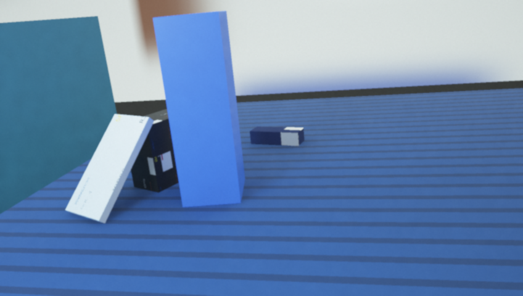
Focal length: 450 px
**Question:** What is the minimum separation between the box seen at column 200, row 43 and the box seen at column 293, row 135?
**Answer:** about 16.9 cm

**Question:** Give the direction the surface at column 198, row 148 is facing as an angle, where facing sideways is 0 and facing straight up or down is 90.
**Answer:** about 0 degrees

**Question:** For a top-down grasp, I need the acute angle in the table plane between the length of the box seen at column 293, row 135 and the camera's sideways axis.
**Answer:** about 24 degrees

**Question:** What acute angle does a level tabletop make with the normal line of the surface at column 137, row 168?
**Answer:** about 0 degrees

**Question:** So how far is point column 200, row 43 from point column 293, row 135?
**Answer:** about 32.5 cm

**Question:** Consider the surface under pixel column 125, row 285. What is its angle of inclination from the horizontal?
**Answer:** about 0 degrees

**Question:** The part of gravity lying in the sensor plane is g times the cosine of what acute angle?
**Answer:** about 17 degrees

